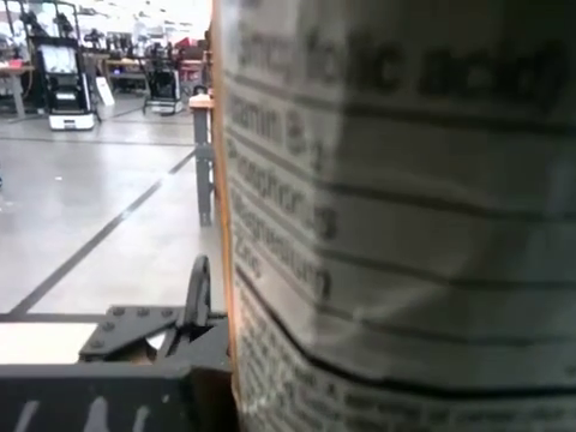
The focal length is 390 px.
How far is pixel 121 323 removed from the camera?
13.94 inches

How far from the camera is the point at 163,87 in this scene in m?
4.03

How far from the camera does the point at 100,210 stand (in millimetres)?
2728

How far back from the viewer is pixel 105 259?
2.15 meters

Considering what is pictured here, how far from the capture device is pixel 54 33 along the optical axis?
3746 millimetres

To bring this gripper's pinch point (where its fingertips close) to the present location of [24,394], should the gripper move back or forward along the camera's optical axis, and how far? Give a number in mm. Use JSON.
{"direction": "back", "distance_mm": 72}

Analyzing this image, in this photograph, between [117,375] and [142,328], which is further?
[142,328]

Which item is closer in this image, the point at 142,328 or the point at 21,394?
the point at 21,394

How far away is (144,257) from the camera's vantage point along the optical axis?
7.194 ft

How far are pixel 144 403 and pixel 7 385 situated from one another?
0.040ft

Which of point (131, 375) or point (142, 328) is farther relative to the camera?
point (142, 328)

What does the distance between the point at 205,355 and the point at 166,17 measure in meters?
4.32

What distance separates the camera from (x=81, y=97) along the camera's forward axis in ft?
13.24

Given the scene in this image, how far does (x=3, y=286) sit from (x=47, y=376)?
7.469 ft

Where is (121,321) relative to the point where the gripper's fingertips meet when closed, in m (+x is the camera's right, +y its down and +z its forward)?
(-0.167, 0.074, 0.249)

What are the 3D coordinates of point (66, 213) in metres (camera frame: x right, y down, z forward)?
(-1.454, -0.019, 2.666)

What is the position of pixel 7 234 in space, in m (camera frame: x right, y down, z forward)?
(-1.598, 0.107, 2.331)

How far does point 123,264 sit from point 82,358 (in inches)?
75.58

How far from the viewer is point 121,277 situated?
1992 mm

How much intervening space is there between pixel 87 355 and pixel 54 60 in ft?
14.47

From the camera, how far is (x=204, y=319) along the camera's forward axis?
1.190ft

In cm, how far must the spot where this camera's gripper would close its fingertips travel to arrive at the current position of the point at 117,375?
7.9

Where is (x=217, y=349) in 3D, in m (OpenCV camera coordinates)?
(-0.011, 0.022, 0.064)

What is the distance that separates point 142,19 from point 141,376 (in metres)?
4.43
